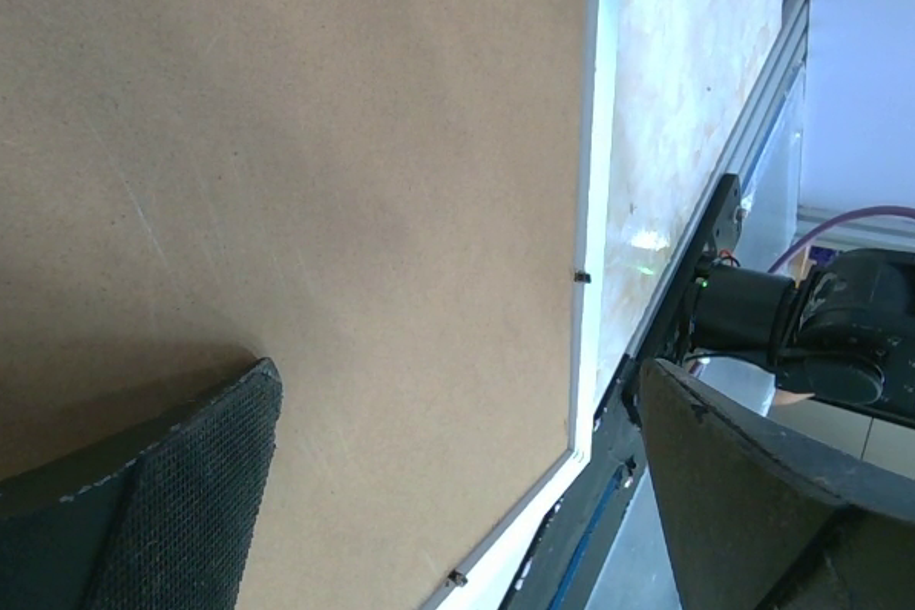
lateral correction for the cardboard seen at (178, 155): left
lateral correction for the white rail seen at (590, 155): right
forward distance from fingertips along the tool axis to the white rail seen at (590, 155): 11.6 cm
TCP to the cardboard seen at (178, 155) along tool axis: 1.6 cm
